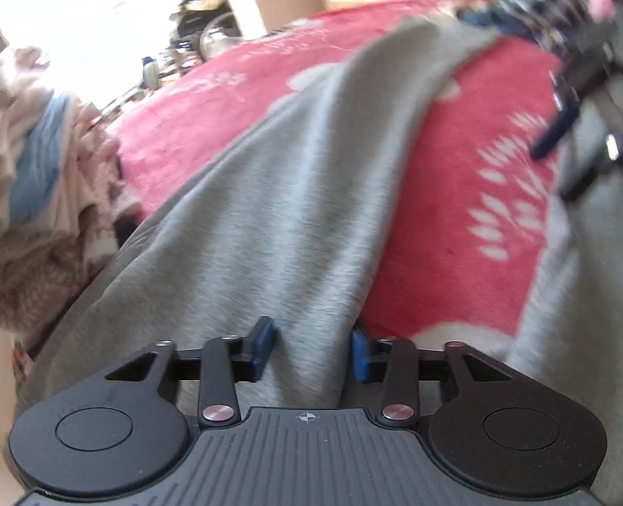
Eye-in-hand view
(1) Camera-to-red flowered blanket near [449, 246] range?
Solution: around 179 mm
(2) Can you tell how far the spot at pixel [412, 175] is from the camera?
Solution: around 221 mm
(3) Does the spot at pixel [425, 50] appear closer to the camera than the spot at pixel [286, 179] in this picture? (yes/no)
Solution: no
